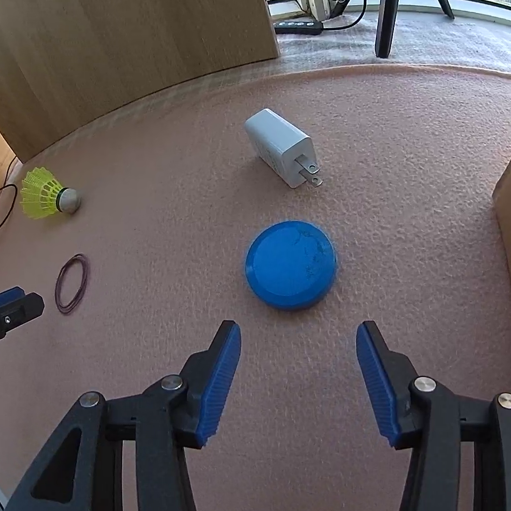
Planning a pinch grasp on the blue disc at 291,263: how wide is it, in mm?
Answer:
approx. 49 millimeters
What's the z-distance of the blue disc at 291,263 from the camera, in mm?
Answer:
approx. 152 millimeters
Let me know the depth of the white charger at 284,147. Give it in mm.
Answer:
approx. 158 millimeters
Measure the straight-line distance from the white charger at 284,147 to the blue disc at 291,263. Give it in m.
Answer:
approx. 0.07 meters
